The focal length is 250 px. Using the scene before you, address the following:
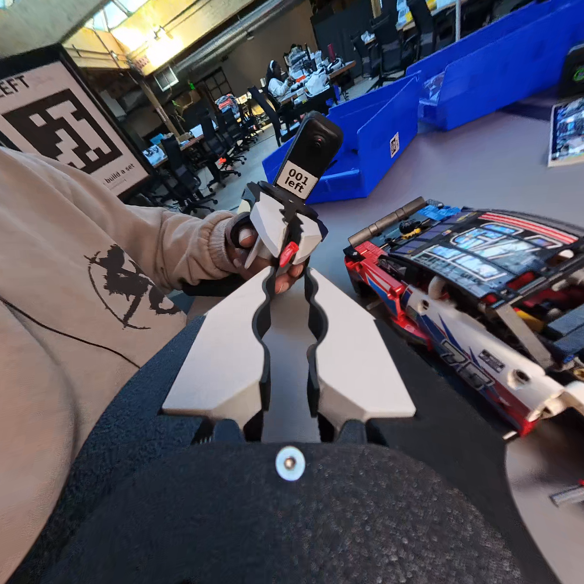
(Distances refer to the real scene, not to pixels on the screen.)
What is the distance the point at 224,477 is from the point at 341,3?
7771mm

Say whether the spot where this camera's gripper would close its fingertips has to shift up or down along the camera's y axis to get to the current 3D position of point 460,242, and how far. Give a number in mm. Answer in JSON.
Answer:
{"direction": "up", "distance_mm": 19}

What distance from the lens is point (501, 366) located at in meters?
0.13

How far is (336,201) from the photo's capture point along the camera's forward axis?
1.495ft

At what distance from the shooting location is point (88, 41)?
471.0cm

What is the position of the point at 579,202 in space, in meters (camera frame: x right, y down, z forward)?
(0.274, -0.086, 0.233)

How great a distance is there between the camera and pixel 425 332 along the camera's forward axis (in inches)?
6.96

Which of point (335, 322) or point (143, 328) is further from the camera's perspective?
point (143, 328)

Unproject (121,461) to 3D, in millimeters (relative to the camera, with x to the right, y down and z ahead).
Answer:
(-37, 37, 53)

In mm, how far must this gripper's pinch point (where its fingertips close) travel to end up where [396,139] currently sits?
449

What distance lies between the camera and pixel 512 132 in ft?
1.23

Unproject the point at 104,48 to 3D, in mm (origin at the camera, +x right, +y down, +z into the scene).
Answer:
(-3757, -4864, 4901)

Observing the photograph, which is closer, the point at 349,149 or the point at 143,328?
the point at 143,328

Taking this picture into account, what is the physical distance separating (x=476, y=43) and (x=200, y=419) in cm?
84.3

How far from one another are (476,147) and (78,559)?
0.54 m

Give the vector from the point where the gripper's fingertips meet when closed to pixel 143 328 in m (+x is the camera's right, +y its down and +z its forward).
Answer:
(-0.177, 0.059, 0.140)

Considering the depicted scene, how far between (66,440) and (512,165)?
0.55 meters

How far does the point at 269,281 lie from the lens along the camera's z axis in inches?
4.71

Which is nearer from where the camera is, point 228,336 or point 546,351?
point 228,336

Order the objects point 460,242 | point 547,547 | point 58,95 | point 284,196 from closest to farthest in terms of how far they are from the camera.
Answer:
point 547,547
point 460,242
point 284,196
point 58,95

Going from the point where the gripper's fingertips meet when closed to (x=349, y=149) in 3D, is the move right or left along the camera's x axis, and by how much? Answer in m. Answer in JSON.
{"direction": "right", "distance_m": 0.151}

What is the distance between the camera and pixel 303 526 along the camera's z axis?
0.04 metres

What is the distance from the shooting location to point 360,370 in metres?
0.07

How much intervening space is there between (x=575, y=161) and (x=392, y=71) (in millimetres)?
4767

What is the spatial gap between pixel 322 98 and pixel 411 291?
272.1 centimetres

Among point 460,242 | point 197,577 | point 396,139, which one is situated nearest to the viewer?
point 197,577

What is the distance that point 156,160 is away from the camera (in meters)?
3.06
